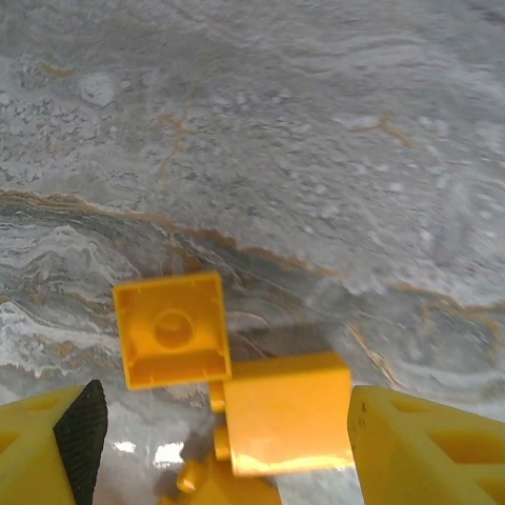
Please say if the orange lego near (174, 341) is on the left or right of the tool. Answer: Left
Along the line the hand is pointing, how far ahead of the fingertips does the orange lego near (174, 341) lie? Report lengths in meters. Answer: About 0.032 m
